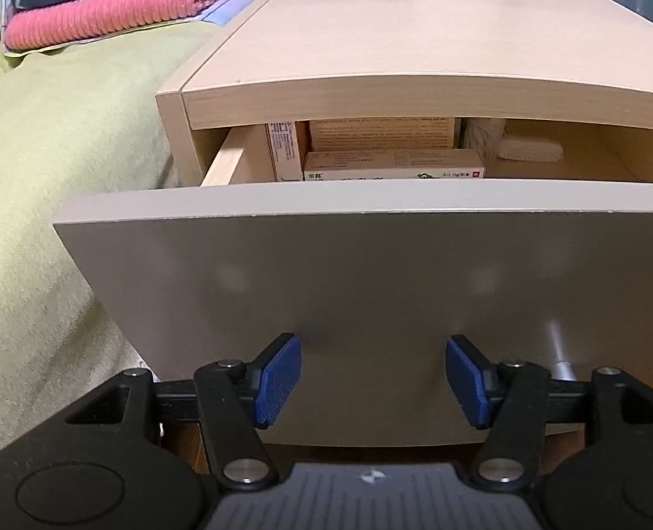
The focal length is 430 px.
> Need the farther of the nightstand at column 462, row 39 and the point at column 515, row 461 from the camera. Answer in JSON.
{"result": "nightstand at column 462, row 39"}
> Can the camera see the upright box right now? Answer in JSON.
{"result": true}
> Find a tan box and give the pixel. Answer in JSON.
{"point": [383, 133]}
> Could you figure out which of the point at column 60, row 267 and the point at column 59, row 129 is farther away? Answer in JSON.
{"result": "point at column 59, row 129"}
